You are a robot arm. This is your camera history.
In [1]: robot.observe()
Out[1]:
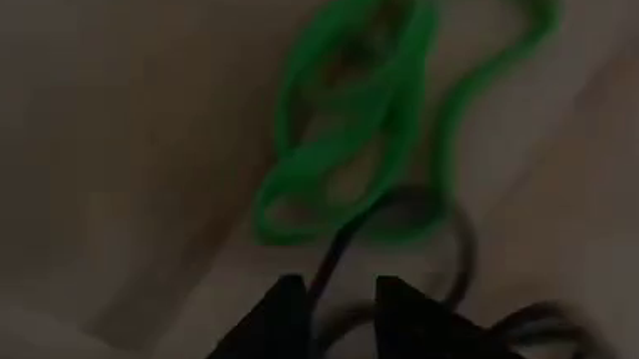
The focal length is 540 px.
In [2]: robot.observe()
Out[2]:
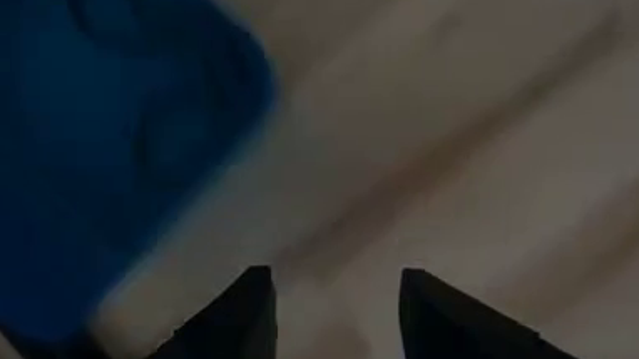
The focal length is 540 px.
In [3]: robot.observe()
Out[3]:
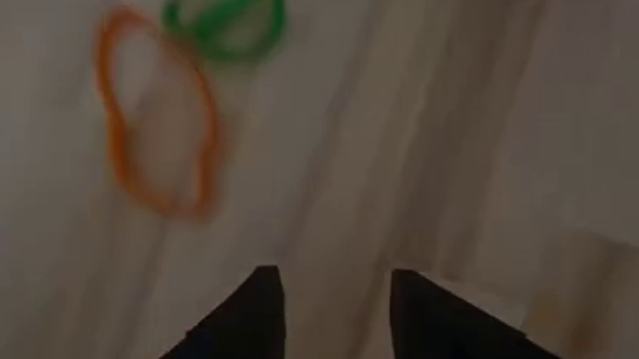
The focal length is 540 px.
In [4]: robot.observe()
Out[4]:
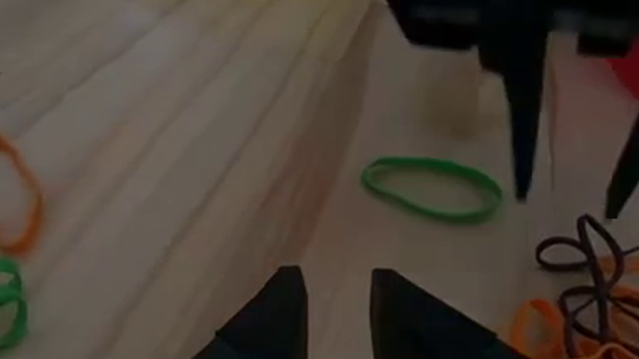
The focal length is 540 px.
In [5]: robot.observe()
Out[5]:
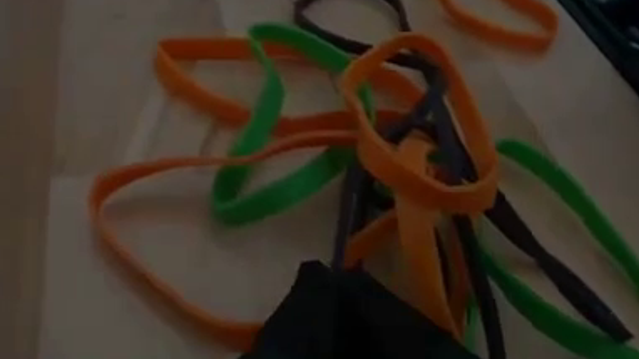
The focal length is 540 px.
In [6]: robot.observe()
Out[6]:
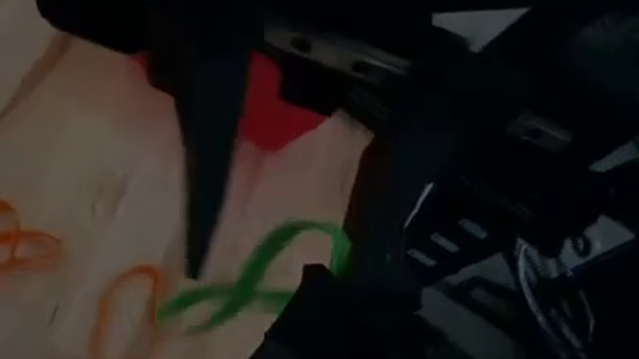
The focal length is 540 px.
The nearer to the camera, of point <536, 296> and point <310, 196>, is point <310, 196>.
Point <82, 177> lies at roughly 351 millimeters from the camera.
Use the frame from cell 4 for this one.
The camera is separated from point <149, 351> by 183 millimeters.
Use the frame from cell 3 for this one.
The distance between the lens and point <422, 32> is 176 millimeters.
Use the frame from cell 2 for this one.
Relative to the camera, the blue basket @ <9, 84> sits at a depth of 233 millimeters.
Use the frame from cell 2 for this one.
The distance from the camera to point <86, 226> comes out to 235 millimeters.
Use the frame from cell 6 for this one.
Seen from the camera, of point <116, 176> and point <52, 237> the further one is point <116, 176>.
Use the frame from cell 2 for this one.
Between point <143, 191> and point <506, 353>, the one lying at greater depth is point <143, 191>.
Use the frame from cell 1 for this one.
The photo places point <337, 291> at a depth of 124 millimeters.
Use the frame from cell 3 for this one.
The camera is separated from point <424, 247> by 164 millimeters.
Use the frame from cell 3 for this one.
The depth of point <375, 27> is 178 millimeters.
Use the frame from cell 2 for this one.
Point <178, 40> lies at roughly 226 millimeters from the camera.
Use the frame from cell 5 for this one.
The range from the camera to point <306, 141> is 136 millimeters.
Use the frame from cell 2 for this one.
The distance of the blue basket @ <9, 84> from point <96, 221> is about 71 millimeters.
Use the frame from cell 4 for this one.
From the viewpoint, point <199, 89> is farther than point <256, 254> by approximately 77 millimeters.
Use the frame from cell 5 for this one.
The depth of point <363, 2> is 195 millimeters.
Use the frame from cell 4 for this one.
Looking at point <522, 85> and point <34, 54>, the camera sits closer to point <522, 85>.
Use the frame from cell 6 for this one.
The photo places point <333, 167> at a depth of 531 millimeters.
